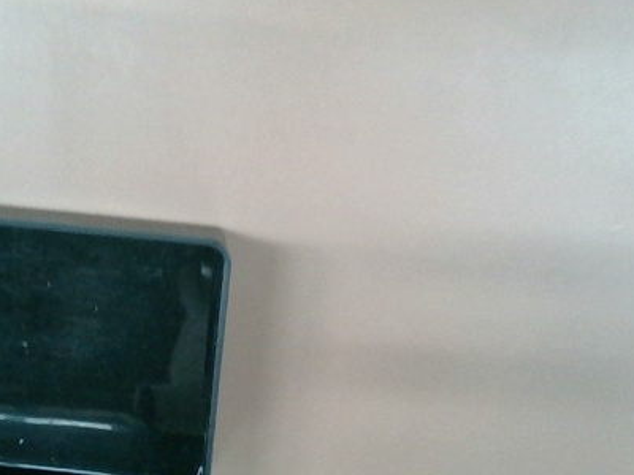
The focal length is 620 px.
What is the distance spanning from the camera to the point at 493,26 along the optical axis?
44.5 centimetres

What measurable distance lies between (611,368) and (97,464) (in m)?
0.415

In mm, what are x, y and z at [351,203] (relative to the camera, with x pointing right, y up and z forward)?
(24, 24, 456)

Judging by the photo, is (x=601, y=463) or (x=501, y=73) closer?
(x=501, y=73)

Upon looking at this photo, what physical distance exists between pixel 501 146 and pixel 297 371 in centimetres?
22.4

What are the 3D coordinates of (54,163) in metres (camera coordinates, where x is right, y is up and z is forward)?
(-0.190, 0.054, 0.433)

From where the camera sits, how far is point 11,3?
413 mm

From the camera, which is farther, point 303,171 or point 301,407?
point 301,407

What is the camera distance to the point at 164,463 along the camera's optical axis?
0.473 metres

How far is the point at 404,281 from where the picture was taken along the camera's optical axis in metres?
0.470

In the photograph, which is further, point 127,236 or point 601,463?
point 601,463

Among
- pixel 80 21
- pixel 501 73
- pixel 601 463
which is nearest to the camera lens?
pixel 80 21

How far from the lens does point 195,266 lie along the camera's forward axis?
45.0cm

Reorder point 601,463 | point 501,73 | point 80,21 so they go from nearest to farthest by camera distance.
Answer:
point 80,21 → point 501,73 → point 601,463

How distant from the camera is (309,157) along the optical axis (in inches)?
17.65

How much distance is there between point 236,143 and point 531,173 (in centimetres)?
21.4

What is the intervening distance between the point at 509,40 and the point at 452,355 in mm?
231

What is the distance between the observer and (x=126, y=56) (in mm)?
425

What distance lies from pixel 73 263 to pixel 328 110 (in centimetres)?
21.8

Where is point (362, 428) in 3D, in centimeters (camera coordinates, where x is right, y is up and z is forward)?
(3.6, -15.3, 48.6)

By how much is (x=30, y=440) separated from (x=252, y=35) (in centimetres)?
35.6

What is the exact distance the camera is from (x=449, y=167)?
45.9 centimetres

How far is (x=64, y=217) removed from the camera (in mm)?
440
